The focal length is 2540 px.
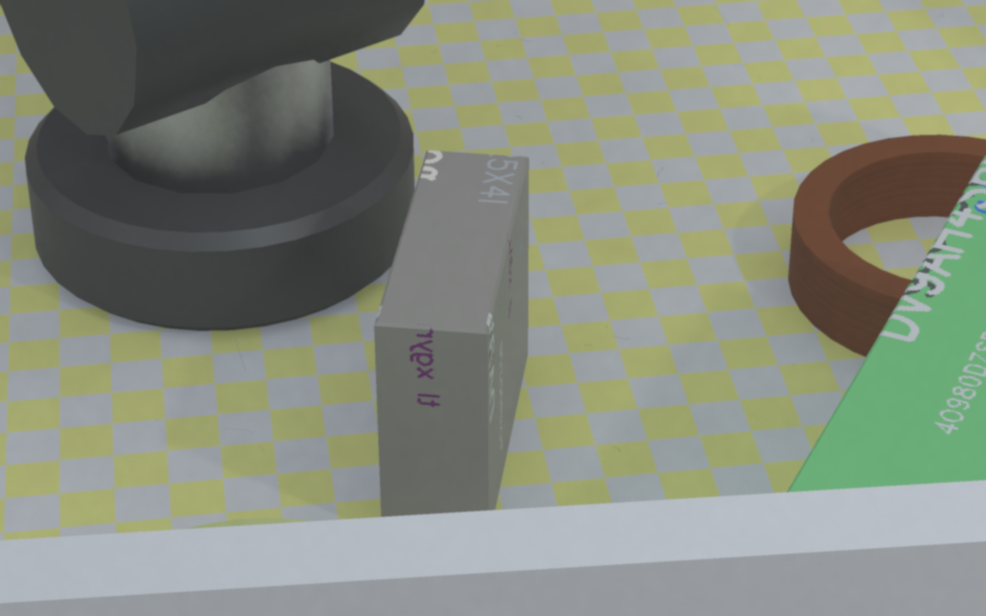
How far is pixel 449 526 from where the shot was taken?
337mm

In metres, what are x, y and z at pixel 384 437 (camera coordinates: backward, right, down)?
(-0.661, -0.028, 0.034)

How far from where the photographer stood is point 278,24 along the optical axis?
0.720 meters

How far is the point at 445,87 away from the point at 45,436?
22.6 centimetres

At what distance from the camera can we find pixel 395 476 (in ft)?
2.190

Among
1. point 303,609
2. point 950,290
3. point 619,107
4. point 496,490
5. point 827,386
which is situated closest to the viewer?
point 303,609

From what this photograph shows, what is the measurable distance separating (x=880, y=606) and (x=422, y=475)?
335mm

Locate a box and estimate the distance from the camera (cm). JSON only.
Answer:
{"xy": [454, 336], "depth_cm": 63.9}

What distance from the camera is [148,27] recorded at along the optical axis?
69.2 cm

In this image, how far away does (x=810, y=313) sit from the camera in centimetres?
75.8

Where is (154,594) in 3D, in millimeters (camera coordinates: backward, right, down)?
(-326, -43, 37)

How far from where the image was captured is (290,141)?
2.482 feet

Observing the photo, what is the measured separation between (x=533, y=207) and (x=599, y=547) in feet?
1.590

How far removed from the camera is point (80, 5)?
712mm

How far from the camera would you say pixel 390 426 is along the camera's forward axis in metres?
0.659

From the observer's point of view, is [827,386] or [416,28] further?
[416,28]

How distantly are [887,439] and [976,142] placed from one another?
26.6cm

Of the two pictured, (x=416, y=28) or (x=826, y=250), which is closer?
(x=826, y=250)
